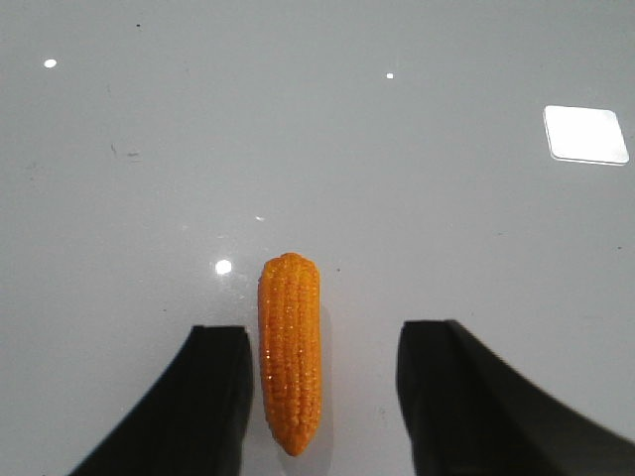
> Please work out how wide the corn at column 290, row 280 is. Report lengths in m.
approximately 0.039 meters
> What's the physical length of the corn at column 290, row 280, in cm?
approximately 13.6 centimeters
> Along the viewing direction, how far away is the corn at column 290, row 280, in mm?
approximately 349 millimeters
